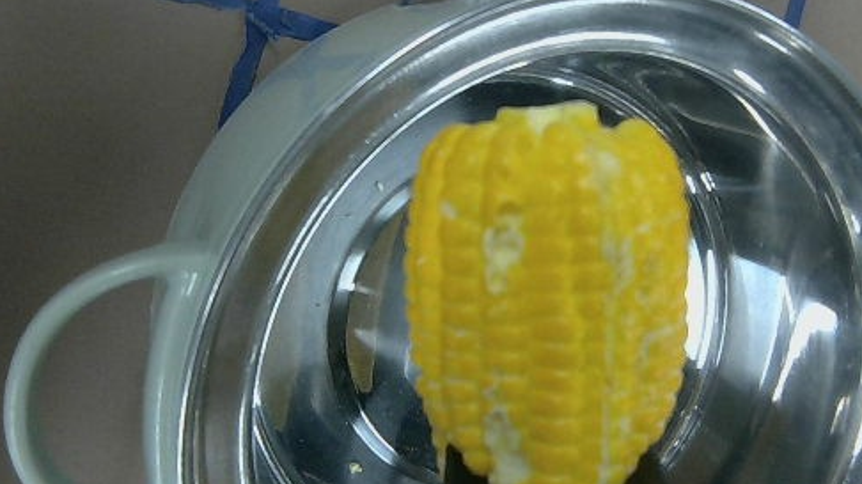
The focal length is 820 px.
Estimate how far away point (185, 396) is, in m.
0.189
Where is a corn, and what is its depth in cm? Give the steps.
Location: (547, 257)
Endpoints: (414, 360), (681, 360)
Size in the image = 681 - 414 = 267 px
True size ≈ 4.8 cm
Depth = focal length × true size / size in the image = 820 × 4.8 / 267 = 14.7 cm
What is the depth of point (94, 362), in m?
0.306
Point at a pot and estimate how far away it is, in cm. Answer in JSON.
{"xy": [781, 477], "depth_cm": 30.2}
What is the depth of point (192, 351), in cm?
18.9
